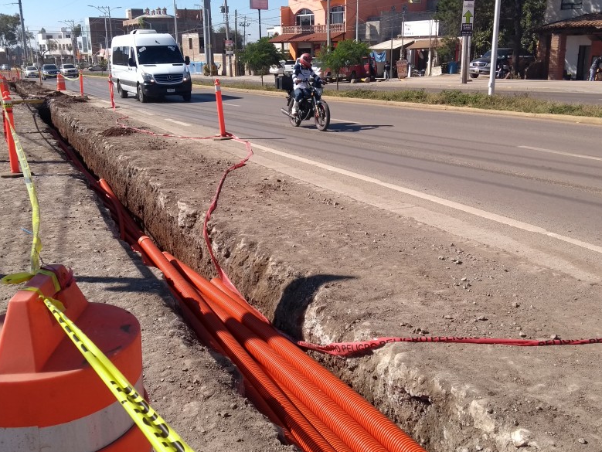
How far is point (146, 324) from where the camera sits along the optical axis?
3864 millimetres

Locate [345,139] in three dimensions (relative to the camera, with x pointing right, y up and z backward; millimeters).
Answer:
(948, 1832, -12825)

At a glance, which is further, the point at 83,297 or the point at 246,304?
the point at 246,304

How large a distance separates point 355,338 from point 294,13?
7703 centimetres

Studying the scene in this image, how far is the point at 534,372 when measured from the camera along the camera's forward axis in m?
3.14

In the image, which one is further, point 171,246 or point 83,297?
point 171,246

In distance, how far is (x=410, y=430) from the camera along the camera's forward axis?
3271mm

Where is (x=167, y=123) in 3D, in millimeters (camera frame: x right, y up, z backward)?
(-3622, 2785, -16427)

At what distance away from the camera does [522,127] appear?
14.4 metres

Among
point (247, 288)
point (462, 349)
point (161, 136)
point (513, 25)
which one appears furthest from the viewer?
point (513, 25)

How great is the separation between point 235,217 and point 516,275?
9.75ft

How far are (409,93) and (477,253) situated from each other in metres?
18.6

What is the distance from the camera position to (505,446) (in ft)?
8.67

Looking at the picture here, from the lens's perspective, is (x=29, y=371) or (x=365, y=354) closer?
(x=29, y=371)

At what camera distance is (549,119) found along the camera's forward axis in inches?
628

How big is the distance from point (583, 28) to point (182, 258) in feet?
129

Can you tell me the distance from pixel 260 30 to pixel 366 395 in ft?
262

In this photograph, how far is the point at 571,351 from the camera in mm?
3378

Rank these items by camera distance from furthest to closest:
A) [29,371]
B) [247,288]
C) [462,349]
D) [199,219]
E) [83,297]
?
1. [199,219]
2. [247,288]
3. [462,349]
4. [83,297]
5. [29,371]

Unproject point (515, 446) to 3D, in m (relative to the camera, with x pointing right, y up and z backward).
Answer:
(0.92, -0.94, -2.60)

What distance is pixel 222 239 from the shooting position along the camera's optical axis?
19.3ft

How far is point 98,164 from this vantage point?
38.2 ft

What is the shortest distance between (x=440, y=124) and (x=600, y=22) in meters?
28.5
